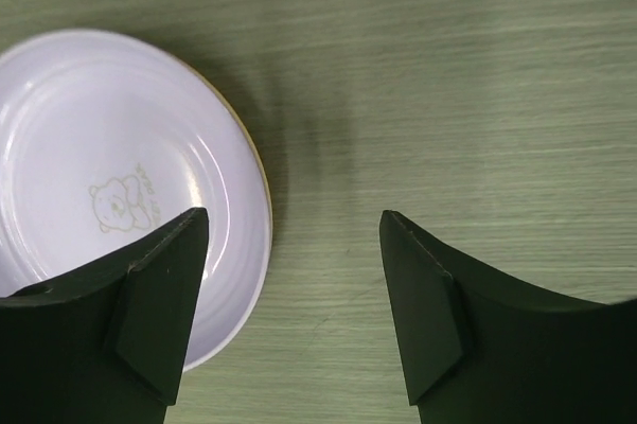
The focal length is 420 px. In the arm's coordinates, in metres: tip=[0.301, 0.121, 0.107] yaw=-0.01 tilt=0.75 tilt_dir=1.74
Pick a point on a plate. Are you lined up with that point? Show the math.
Plate: at (93, 137)
Spot straight below the gripper: (320, 178)
Offset right in the picture ≈ -0.130 m
Offset up in the picture ≈ 0.022 m
Picture right, in the arm's axes = (cos(yaw), sin(yaw)) = (cos(-0.01), sin(-0.01)) = (1.000, -0.010)
Picture up, in the arm's axes = (-sin(yaw), cos(yaw)) = (0.010, 1.000)
Move = offset right × picture right + offset up × picture up = -0.130 × (1.000, -0.010) + 0.022 × (0.010, 1.000) = (-0.130, 0.023) m
Target = tip + move = (0.301, 0.121) + (-0.130, 0.023) = (0.171, 0.144) m
Length of the move = √((-0.130)² + 0.023²) = 0.132 m
Lined up (within 0.02 m)? 0.132 ≥ 0.02, so no
